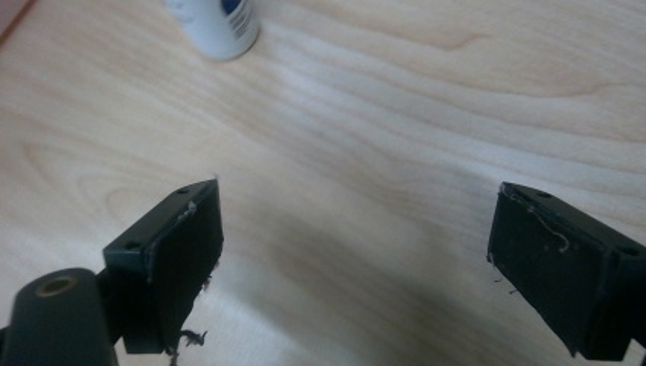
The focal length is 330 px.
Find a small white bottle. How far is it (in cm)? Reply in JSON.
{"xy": [218, 22], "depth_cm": 12.4}
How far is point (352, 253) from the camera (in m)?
0.120
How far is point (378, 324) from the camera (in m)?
0.113
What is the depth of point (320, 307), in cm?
11.6
